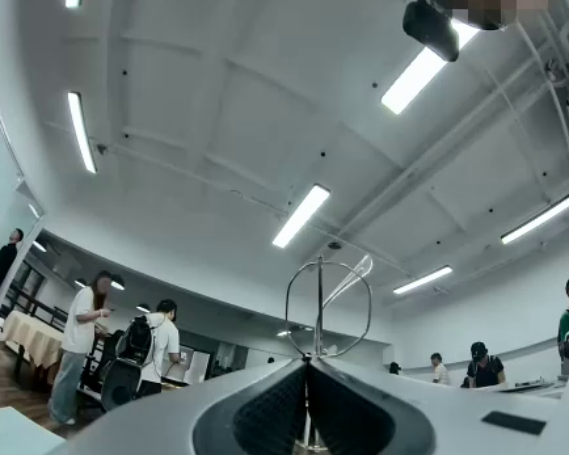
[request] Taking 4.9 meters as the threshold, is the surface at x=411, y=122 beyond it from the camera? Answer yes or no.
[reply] no
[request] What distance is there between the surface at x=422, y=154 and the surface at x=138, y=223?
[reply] about 4.80 meters
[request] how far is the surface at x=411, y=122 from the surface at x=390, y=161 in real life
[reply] about 0.60 meters
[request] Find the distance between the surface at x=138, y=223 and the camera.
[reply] about 3.37 meters
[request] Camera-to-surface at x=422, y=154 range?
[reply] about 2.32 meters
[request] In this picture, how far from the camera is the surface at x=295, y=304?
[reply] about 3.89 meters
